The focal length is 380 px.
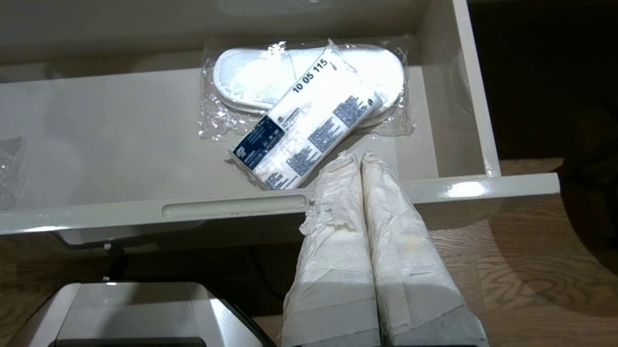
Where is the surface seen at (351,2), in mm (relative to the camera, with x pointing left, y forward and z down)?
(-57, 506, -229)

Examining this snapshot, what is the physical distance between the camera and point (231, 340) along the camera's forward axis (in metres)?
0.61

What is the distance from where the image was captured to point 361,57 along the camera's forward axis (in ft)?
1.74

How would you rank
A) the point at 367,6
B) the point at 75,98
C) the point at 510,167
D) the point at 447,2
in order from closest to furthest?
the point at 447,2 → the point at 367,6 → the point at 75,98 → the point at 510,167

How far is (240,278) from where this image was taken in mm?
882

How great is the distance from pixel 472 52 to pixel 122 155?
490 mm

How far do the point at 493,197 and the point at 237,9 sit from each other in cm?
40.3

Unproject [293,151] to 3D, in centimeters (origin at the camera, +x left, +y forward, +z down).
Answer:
(2.0, 49.7, -2.8)

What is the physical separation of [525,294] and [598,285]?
0.608 ft

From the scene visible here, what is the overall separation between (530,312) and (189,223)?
0.84 m

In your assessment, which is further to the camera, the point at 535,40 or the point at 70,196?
the point at 535,40

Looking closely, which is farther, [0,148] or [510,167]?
[510,167]

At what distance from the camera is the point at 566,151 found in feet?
3.04

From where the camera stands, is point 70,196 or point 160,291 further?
point 160,291

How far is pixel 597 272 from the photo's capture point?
852 millimetres

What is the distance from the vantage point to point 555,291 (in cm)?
84.2

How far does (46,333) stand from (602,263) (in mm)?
1168

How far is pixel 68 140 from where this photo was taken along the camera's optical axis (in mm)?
573

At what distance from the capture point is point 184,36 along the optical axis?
0.57 m

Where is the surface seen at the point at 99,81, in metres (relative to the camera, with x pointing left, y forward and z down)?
(0.323, 0.599, -0.142)

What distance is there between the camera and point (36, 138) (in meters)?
0.58

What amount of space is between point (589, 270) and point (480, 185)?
0.79 m

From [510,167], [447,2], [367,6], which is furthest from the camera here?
[510,167]
